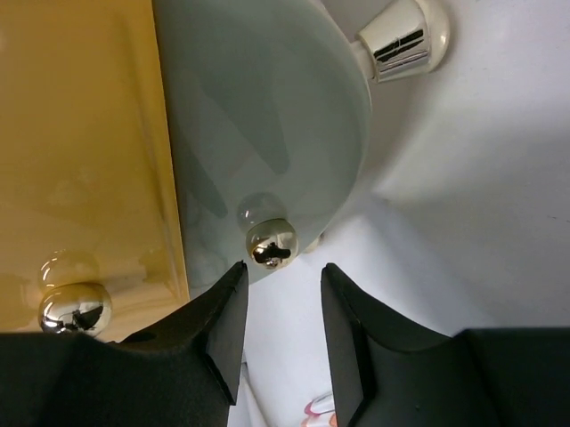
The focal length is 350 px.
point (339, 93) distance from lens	9.9 cm
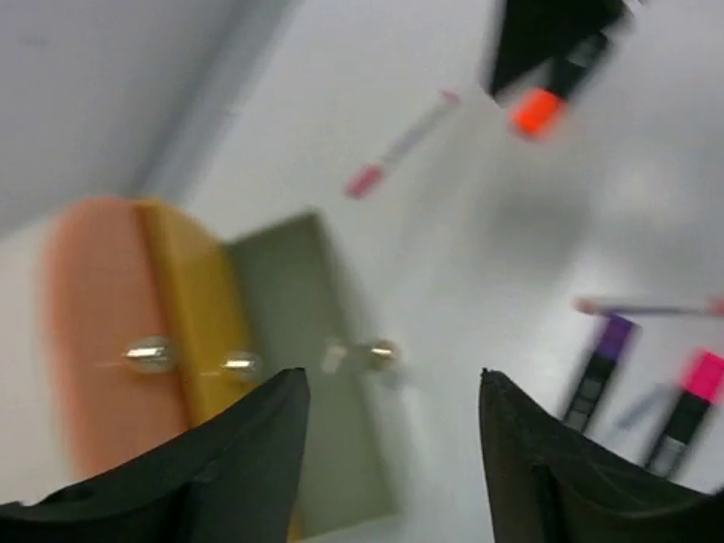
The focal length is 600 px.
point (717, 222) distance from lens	44.0 cm
